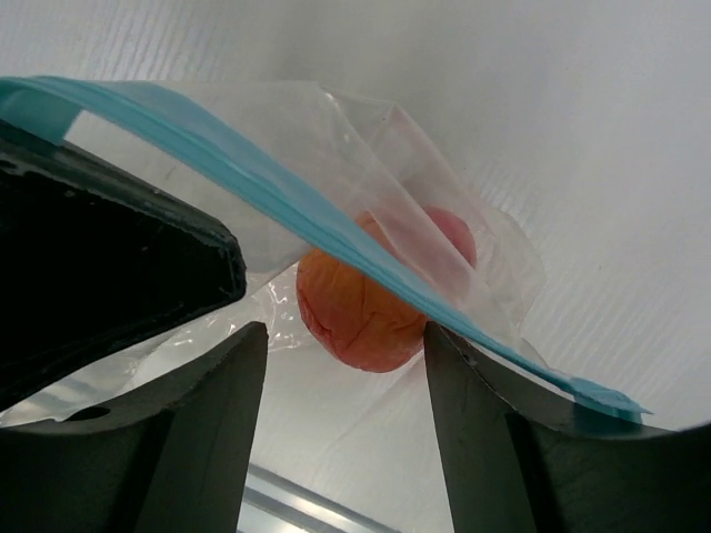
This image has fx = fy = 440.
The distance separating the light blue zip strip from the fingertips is 10.6 centimeters.
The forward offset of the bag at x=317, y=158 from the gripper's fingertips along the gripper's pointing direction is 8.1 centimeters.
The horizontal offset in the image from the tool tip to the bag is 1.3 centimeters left.
